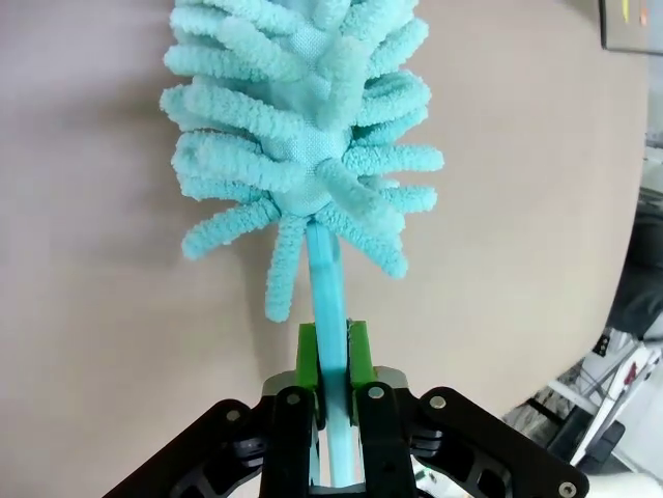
**How far is the point at (381,360) away from the teal duster at (301,135)? Give it in centimeters.**
18.1

**Range to the point at (491,193)? Give it in centimeters.**
23.8

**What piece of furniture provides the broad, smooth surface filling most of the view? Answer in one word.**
Table

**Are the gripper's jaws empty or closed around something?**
The jaws are closed around a blue handle.

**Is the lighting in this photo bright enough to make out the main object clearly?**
Yes, the scene is bright enough to see the main object clearly.

**Tell me how far into the scene the teal duster at (301,135) sits, measured from the camera. Give it in centimeters.**
9.1

**Work out how far the point at (381,360) is from the camera's viewpoint. Give it in centimeters.**
23.8

